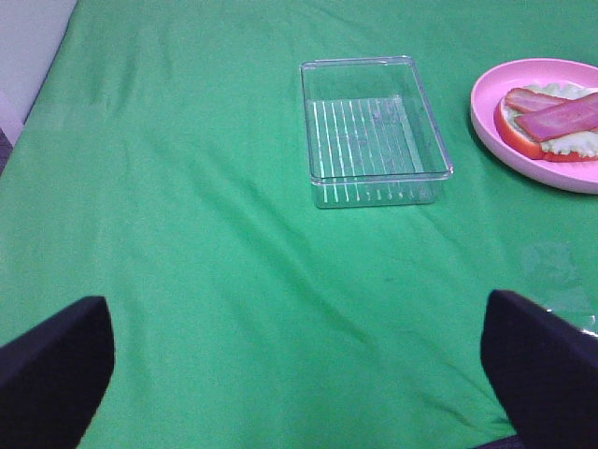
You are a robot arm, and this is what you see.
**Question:** How distant is the green cloth at <281, 322> from the gripper fingertips?
**Answer:** 10.7 inches

